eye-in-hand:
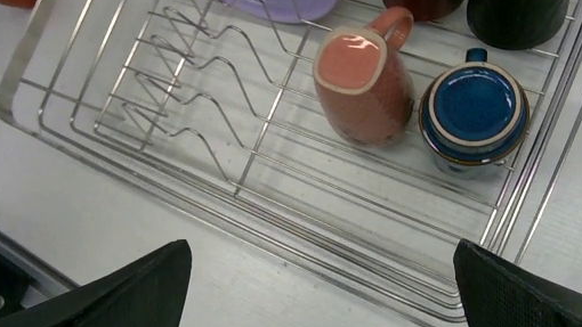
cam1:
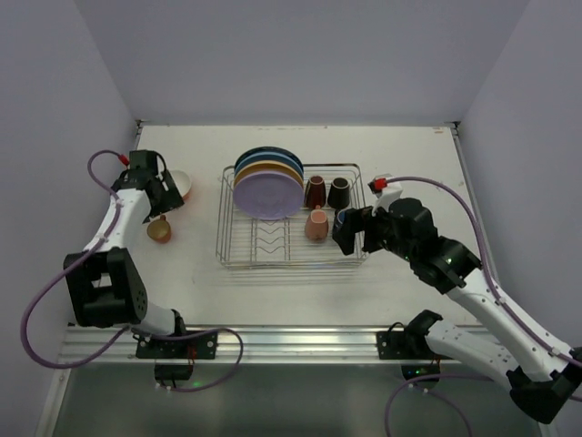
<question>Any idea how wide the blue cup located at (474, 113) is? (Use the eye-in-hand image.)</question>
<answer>6.3 cm.</answer>
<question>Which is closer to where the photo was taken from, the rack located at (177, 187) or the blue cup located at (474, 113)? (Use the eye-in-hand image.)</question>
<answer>The blue cup.</answer>
